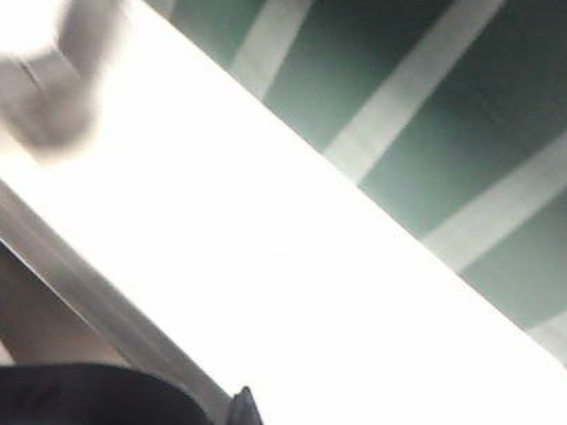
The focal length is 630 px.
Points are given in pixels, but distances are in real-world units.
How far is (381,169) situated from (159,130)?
15.5 centimetres

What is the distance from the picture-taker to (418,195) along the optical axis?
1.114 feet

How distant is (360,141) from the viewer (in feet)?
1.124

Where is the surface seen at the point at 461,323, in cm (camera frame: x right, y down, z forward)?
(10.3, 6.4, 36.9)

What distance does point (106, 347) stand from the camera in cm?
32.1

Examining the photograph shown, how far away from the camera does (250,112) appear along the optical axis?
0.374 meters

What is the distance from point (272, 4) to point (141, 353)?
0.640 feet

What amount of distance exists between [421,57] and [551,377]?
0.645 ft

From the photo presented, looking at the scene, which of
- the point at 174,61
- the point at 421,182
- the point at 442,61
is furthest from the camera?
the point at 174,61

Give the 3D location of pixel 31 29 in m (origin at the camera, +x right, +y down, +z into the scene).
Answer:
(-0.166, -0.120, 0.405)

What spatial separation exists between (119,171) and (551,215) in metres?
0.244

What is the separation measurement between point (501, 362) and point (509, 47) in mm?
187

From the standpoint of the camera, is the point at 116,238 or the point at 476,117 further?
the point at 116,238

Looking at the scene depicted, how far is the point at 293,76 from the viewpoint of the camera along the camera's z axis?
0.346 metres

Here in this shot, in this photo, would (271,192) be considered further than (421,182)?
Yes

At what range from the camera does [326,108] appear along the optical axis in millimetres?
343

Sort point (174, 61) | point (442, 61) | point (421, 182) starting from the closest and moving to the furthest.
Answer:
point (442, 61), point (421, 182), point (174, 61)

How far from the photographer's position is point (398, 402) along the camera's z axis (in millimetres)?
376

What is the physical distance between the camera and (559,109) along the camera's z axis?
0.890 feet

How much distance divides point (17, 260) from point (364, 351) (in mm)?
204

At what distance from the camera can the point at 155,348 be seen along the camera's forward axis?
33.2cm

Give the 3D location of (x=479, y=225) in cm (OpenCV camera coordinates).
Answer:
(10.2, 0.7, 32.9)

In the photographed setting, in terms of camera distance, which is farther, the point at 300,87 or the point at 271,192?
the point at 271,192
